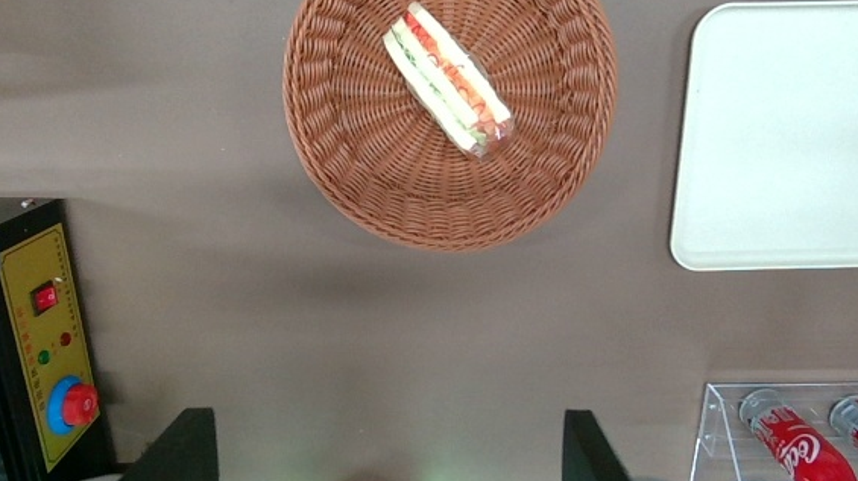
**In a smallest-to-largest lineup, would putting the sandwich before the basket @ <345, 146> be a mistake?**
no

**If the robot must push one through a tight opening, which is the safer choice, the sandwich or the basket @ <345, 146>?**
the sandwich

